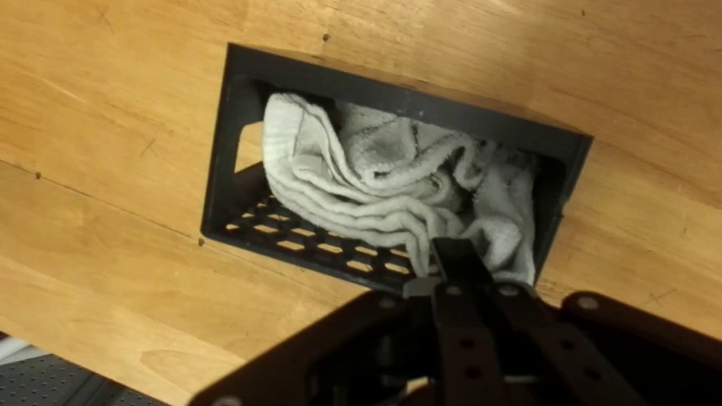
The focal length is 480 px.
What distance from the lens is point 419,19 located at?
28.6 cm

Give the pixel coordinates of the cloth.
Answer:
(364, 211)

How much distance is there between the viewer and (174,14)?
311 mm

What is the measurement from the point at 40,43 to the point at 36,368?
868 millimetres

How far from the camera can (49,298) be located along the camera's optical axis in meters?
0.388

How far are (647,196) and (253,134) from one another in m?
0.251

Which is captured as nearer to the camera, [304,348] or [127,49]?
[304,348]

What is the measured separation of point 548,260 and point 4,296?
1.391 ft

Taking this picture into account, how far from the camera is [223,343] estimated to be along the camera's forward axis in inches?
14.57

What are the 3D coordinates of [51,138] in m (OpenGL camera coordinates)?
(-0.224, 0.047, -0.350)

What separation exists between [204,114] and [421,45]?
0.496 feet

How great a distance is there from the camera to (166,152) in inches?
13.27

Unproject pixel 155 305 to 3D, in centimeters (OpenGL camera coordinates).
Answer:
(-15.9, -8.0, -37.2)

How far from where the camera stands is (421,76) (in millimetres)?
294

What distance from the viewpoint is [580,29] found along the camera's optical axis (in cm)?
27.2

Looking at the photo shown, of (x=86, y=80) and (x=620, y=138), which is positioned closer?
(x=620, y=138)

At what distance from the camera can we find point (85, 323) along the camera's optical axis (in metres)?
0.388

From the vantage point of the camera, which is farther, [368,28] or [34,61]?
[34,61]
